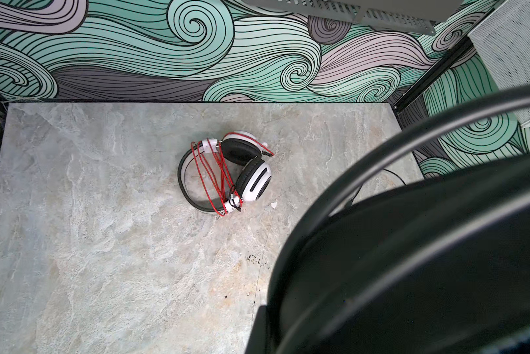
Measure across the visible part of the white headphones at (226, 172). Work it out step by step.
True size ≈ 16.0 cm
Opposite edges: (218, 141), (237, 209)
Size in the image = √((237 − 218)² + (209 − 141)²) = 71 px
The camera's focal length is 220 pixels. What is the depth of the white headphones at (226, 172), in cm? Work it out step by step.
Distance from the camera = focal length × true size ÷ size in the image = 220 × 16.0 ÷ 71 = 49.6 cm
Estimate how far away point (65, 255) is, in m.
0.424
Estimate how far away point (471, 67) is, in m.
0.671
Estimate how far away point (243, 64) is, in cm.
58.7
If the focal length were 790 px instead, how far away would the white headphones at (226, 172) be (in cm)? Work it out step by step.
Distance from the camera = focal length × true size ÷ size in the image = 790 × 16.0 ÷ 71 = 178.0 cm
